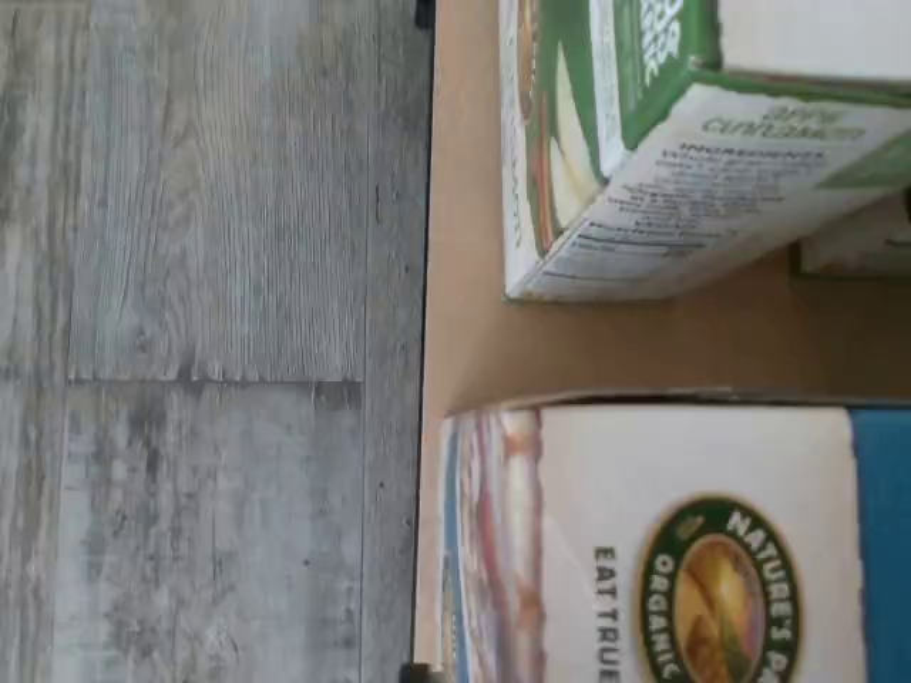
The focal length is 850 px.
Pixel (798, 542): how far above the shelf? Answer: ~20.4 cm.
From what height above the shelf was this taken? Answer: ~31.5 cm.
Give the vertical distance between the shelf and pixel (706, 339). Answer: ~0.0 cm.
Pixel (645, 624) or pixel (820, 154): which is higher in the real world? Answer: Pixel (645, 624).
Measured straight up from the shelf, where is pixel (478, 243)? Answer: ~0.0 cm.
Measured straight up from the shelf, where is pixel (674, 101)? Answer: ~19.2 cm.
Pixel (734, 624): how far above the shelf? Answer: ~20.5 cm.
